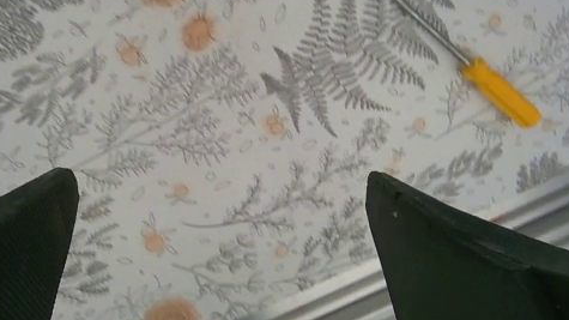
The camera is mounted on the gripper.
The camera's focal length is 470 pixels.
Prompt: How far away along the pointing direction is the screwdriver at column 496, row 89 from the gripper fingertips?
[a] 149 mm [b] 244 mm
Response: a

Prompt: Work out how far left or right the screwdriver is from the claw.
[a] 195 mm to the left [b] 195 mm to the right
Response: b

